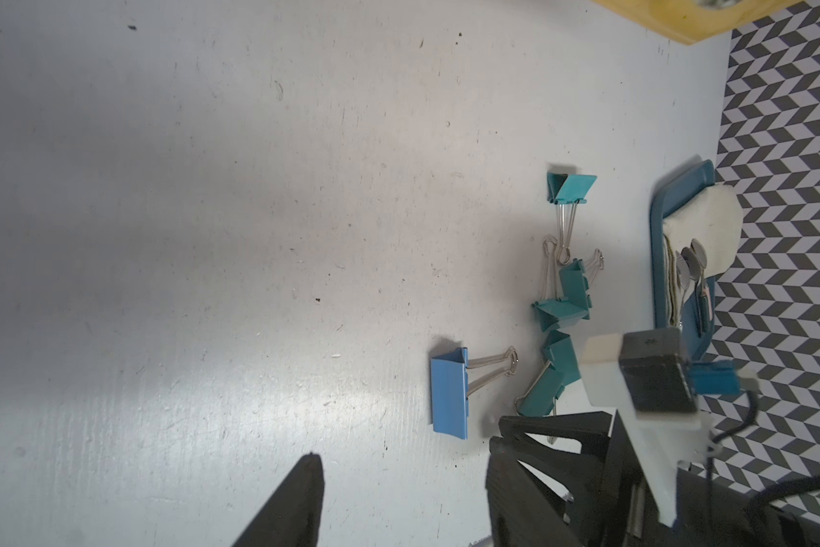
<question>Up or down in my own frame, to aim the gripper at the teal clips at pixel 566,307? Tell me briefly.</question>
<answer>Move the gripper down.</answer>
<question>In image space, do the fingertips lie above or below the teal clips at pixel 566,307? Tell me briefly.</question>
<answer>In the picture, the fingertips are below the teal clips at pixel 566,307.</answer>
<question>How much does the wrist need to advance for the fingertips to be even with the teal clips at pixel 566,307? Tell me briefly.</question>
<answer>19.9 cm more.</answer>
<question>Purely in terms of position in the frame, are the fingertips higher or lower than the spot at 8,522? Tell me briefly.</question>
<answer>The fingertips are higher in the frame.</answer>
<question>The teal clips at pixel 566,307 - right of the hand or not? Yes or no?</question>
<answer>yes</answer>
